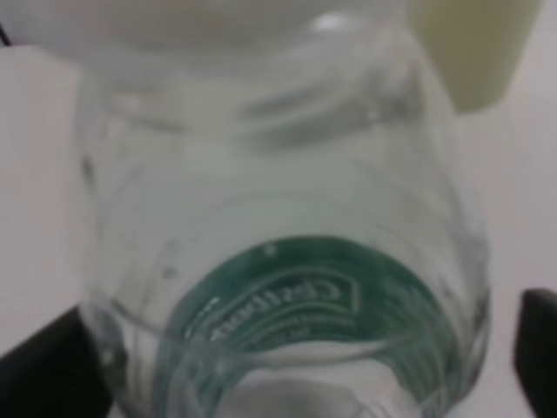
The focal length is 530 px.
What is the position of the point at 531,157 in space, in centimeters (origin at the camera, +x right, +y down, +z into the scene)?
(11.6, -2.2, 24.5)

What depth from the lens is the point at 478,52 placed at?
0.262 meters

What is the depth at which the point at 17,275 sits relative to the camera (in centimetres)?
19.1

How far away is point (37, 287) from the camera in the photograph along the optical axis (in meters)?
0.188

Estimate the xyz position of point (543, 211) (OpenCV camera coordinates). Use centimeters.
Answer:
(11.0, 0.2, 22.0)

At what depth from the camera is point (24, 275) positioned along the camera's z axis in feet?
0.627

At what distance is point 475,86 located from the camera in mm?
274

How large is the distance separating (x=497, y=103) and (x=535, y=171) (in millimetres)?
58

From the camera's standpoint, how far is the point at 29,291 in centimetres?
18.7

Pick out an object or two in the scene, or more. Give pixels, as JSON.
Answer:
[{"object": "bottle", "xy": [288, 261]}]

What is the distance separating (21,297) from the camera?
185 millimetres

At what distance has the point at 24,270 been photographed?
19.3 centimetres
